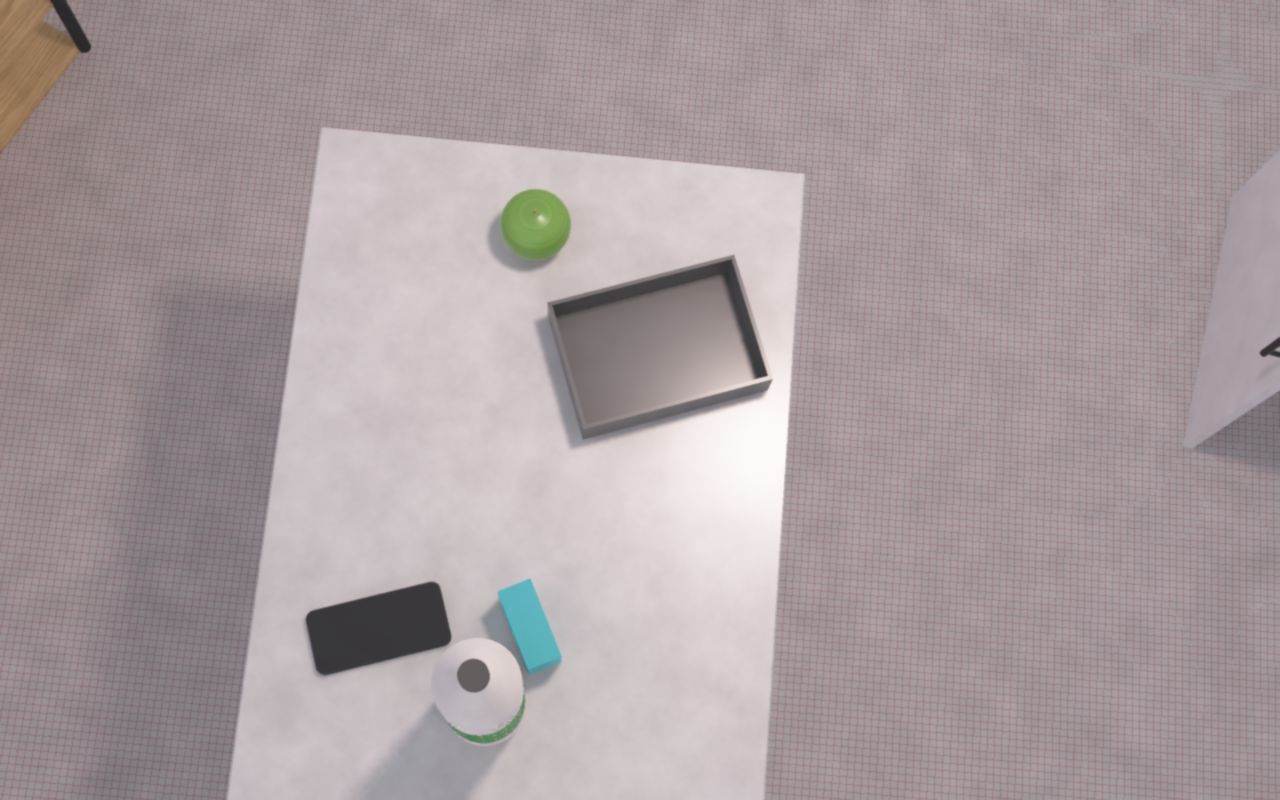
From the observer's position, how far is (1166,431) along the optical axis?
2769 mm

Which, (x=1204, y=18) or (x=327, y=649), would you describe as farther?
(x=1204, y=18)

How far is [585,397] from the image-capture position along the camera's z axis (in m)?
2.046

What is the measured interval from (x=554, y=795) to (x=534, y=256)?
0.603 metres

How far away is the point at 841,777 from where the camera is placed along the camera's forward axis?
2.611 metres

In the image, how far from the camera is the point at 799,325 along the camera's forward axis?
9.139ft

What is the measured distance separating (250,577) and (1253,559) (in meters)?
1.513

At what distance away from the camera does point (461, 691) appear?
167.9cm

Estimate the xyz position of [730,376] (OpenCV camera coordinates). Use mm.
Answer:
(104, -27, 2061)

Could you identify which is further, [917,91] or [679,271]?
[917,91]

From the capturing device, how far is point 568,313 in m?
2.071

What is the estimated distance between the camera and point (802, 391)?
2758 millimetres

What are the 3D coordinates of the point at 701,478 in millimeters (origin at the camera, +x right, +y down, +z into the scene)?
(70, 89, 2032)

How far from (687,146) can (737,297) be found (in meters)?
0.831

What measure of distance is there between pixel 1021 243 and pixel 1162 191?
25.2 cm

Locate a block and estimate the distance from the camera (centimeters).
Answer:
(529, 626), 192.3 centimeters

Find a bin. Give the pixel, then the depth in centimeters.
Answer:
(659,346), 206.6 centimeters

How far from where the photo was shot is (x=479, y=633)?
1975 mm

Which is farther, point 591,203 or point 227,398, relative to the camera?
point 227,398
